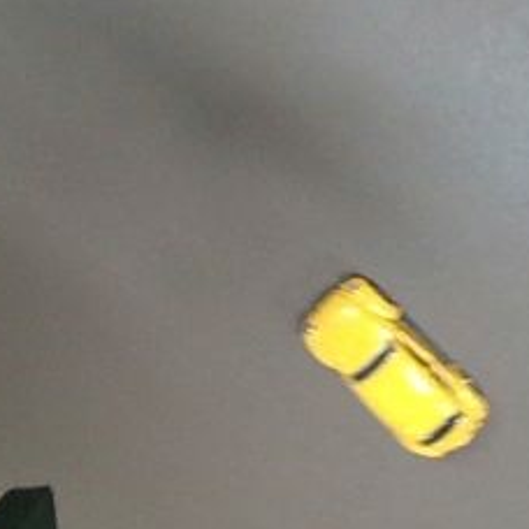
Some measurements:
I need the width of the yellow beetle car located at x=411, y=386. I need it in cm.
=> About 4.5 cm
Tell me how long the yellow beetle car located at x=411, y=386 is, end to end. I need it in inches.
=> About 4.2 in
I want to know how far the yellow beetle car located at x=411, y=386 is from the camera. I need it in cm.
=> About 44.9 cm
